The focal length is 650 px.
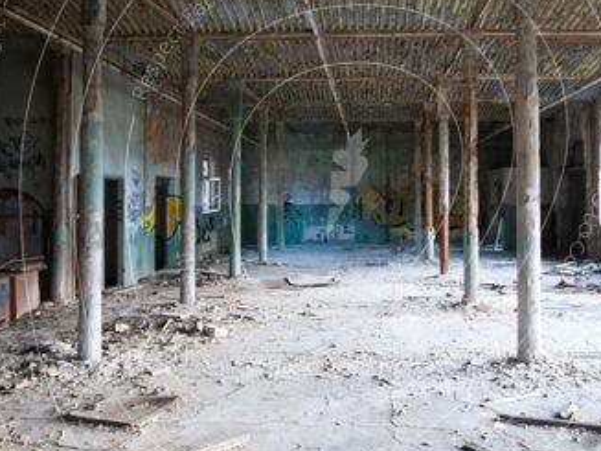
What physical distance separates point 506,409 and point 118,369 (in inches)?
192

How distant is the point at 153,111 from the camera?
19.7 meters

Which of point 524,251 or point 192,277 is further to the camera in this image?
point 192,277

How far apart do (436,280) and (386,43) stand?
21.6 ft

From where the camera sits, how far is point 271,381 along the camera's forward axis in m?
7.82

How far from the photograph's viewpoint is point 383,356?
29.4ft

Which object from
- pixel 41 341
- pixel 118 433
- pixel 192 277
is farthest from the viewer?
pixel 192 277

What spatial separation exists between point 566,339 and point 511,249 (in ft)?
63.8

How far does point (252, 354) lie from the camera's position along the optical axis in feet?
30.6

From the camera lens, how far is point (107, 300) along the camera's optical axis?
580 inches

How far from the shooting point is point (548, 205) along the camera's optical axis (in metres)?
26.7

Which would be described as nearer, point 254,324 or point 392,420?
point 392,420

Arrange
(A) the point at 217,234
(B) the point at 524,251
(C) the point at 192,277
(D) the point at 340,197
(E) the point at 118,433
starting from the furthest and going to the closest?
(D) the point at 340,197, (A) the point at 217,234, (C) the point at 192,277, (B) the point at 524,251, (E) the point at 118,433

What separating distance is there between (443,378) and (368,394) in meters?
1.15

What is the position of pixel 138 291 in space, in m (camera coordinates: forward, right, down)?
(16.18, -3.91, 1.64)

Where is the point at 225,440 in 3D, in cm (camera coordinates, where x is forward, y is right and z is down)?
(573, -64, 190)

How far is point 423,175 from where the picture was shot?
27.2 m

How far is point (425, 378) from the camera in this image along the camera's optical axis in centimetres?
778

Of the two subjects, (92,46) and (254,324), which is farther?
(254,324)

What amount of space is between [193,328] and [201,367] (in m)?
2.45

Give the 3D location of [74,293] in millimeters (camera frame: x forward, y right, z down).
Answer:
(14981, -5049, 1548)

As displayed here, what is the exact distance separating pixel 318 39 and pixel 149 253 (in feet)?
30.0

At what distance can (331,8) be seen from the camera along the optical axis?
11546 millimetres
